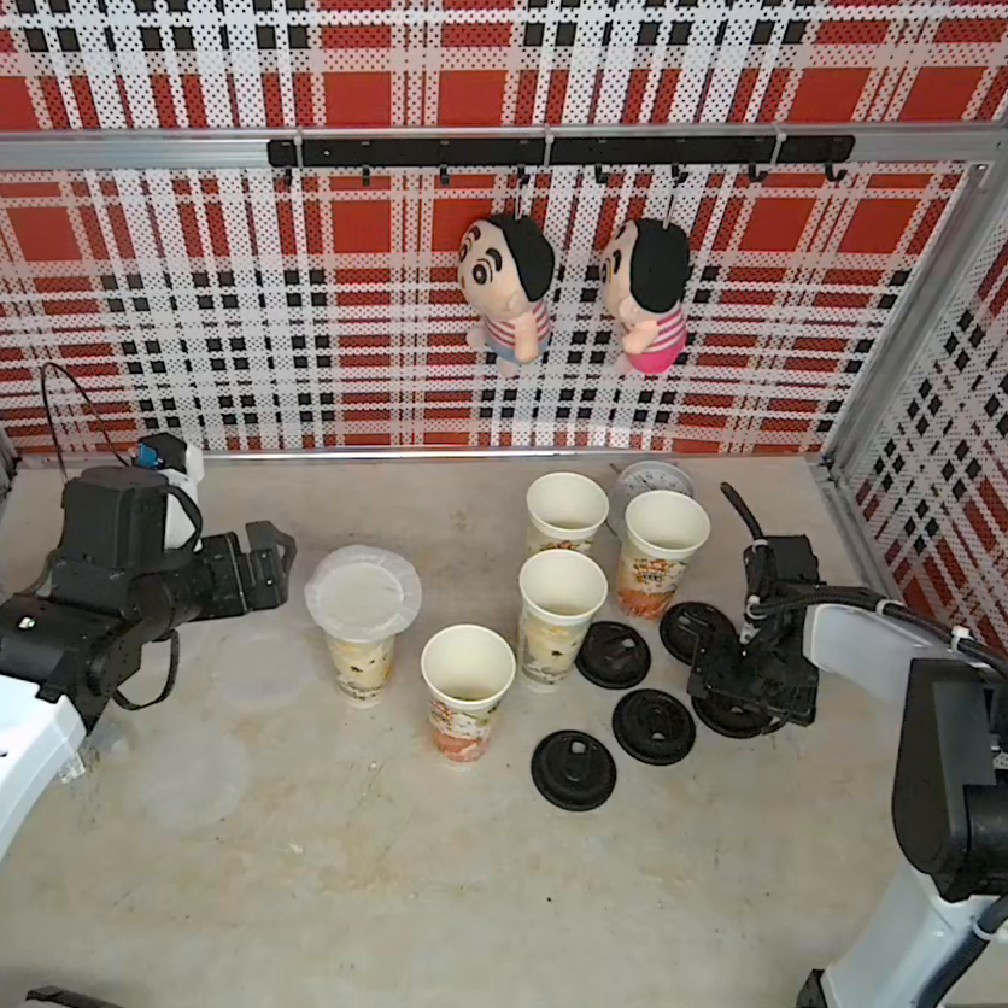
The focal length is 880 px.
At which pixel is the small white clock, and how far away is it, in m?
(642, 478), 1.155 m
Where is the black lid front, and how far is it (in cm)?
(575, 771), 92.4 cm
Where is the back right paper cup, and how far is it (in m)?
(664, 527), 0.978 m
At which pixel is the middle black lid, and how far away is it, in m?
(652, 728), 0.954 m
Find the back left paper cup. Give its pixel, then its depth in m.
(563, 507), 0.990 m
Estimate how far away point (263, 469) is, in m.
1.284
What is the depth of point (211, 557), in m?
0.671
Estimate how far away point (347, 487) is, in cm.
121.1
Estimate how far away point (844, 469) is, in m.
1.256
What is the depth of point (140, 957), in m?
0.829
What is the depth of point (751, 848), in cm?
88.7
